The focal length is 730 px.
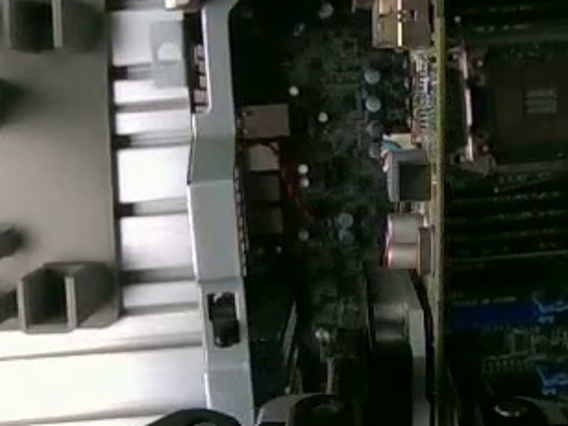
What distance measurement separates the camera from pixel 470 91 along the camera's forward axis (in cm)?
38.6

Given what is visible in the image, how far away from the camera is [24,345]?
0.455 metres

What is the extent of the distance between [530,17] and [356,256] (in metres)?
0.164

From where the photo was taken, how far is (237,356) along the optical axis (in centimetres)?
26.8

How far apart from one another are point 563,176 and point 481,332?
0.099 meters

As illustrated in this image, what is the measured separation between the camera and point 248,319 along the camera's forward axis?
26.9 cm

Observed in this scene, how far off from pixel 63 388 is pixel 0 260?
0.084 m

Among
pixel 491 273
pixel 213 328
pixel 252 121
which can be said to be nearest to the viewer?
pixel 213 328

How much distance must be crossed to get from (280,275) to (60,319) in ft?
0.396

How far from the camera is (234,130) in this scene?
0.271 meters

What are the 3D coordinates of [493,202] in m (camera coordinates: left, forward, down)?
(-0.116, 0.396, -0.005)

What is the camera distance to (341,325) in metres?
0.415

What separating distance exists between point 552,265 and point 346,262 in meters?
0.115

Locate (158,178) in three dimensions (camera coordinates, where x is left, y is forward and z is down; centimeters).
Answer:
(7.2, 43.3, -2.1)

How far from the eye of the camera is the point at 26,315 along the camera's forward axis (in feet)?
1.327

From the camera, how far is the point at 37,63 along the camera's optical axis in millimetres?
426

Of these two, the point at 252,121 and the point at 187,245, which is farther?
the point at 187,245

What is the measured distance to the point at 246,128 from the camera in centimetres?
37.6

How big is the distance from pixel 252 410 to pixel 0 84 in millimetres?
263

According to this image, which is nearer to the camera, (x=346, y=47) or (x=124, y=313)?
(x=346, y=47)

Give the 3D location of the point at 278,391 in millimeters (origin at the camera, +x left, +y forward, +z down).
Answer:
(1, 313, 73)

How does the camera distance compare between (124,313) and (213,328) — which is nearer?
(213,328)

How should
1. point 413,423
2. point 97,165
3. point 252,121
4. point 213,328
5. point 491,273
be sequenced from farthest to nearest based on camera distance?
point 97,165 → point 491,273 → point 252,121 → point 213,328 → point 413,423
